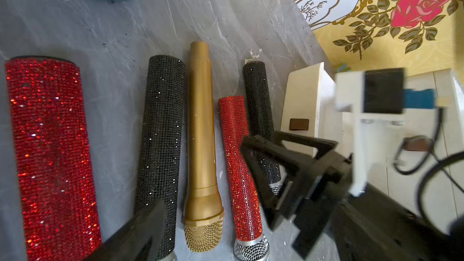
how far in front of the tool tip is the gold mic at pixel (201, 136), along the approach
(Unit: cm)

11.7

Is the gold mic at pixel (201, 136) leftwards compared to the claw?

yep

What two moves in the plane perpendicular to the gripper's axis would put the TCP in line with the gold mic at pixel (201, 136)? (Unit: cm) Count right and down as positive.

(-5.4, 3.5)

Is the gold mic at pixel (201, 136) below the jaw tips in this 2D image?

nope

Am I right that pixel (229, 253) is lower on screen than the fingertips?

yep

